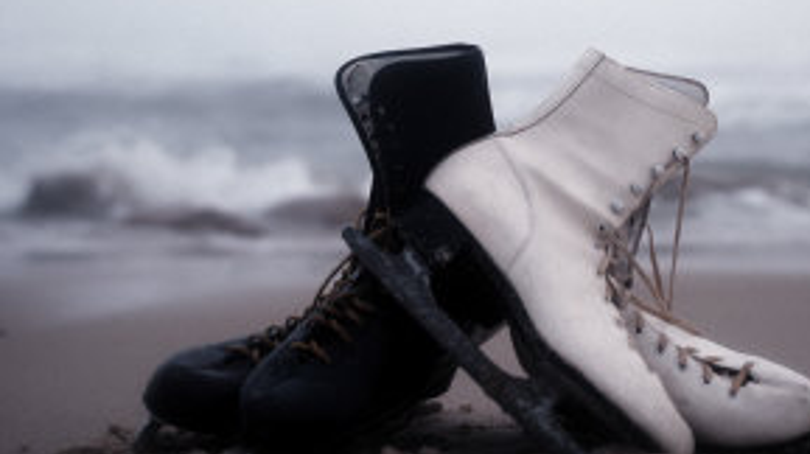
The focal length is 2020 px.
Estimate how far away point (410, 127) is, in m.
1.399
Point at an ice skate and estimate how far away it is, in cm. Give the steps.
Pixel: (589, 270)
Edge pixels: (500, 135), (718, 444)
Apparent span = sqrt((718 - 500)^2 + (444 - 135)^2) = 378 px
Real span ≈ 24.8 cm
Distance = focal length * real span / apparent span = 2020 * 24.8 / 378 = 132.5 cm
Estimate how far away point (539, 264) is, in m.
1.303
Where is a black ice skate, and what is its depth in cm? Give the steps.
Pixel: (348, 306)
Edge pixels: (259, 446), (469, 46)
Apparent span = sqrt((469 - 259)^2 + (446 - 46)^2) = 452 px
Real span ≈ 30.3 cm
Distance = focal length * real span / apparent span = 2020 * 30.3 / 452 = 135.4 cm
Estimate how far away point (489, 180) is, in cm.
133.0
